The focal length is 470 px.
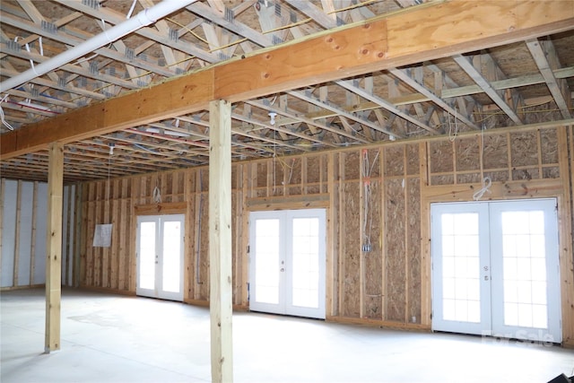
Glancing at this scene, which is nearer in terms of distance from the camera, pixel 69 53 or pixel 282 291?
pixel 69 53

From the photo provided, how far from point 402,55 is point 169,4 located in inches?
65.2

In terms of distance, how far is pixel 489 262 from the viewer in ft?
23.8

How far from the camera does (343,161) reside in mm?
8906

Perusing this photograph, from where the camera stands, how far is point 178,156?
984 centimetres

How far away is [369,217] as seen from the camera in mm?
8500

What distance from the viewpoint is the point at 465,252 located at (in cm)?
751

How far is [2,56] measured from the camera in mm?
4570

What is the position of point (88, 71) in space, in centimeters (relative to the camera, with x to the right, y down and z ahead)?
(-209, -126, 493)

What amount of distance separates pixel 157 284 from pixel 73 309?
7.05ft

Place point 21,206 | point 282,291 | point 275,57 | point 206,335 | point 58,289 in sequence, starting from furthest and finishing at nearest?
point 21,206
point 282,291
point 206,335
point 58,289
point 275,57

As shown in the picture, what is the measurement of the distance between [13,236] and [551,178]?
13.4 m

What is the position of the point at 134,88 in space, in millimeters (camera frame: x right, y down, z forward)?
(-1759, -1187, 5398)

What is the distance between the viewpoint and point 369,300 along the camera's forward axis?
27.4 feet

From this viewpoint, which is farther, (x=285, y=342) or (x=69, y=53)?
(x=285, y=342)

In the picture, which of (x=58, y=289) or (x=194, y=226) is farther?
(x=194, y=226)

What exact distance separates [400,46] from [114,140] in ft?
21.0

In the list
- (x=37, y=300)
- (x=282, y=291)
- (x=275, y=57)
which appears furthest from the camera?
(x=37, y=300)

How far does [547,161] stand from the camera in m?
7.00

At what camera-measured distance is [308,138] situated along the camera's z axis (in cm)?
806

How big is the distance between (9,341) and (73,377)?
2.38m

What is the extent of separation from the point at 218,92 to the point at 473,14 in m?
2.36

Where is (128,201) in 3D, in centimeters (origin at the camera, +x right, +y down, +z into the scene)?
(-435, 27, 1291)
